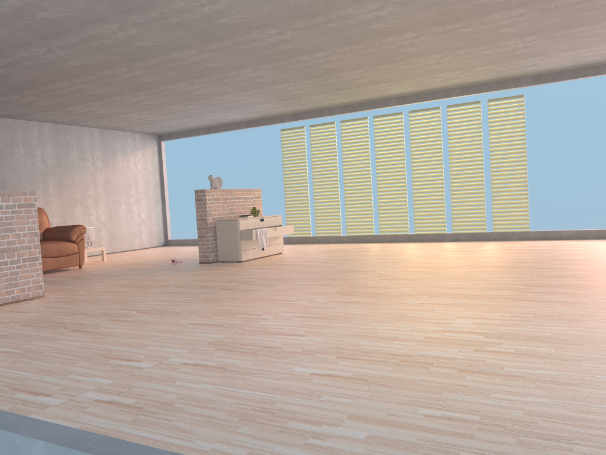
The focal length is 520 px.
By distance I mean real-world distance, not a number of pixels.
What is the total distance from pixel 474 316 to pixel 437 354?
0.87m

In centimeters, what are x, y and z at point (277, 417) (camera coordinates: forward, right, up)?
(194, -9, -70)

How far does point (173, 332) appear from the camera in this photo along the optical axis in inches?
134

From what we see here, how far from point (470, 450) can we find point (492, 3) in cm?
430

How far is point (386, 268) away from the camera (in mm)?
5816

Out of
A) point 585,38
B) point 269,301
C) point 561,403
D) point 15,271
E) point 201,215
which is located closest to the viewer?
point 561,403

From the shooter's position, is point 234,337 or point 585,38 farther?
point 585,38

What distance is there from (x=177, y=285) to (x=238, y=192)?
114 inches

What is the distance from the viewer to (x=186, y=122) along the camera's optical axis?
10236 millimetres

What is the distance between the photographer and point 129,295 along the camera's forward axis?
196 inches

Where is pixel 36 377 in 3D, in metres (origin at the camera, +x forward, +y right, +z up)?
(2.61, -1.32, -0.74)

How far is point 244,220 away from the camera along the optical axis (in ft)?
24.4

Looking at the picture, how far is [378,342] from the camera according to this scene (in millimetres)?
2854

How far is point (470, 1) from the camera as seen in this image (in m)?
4.65

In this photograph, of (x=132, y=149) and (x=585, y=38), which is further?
(x=132, y=149)

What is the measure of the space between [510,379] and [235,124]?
29.9ft

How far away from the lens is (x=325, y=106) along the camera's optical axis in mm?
9349

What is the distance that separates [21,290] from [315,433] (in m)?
4.25

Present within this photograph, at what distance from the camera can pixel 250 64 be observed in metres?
6.30

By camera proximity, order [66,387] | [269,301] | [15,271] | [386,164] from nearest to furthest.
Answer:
1. [66,387]
2. [269,301]
3. [15,271]
4. [386,164]

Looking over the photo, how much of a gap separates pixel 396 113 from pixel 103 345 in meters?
7.00

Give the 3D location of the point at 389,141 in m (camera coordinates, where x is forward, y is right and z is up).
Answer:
(9.07, 1.50, 1.49)

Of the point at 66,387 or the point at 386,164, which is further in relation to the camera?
the point at 386,164
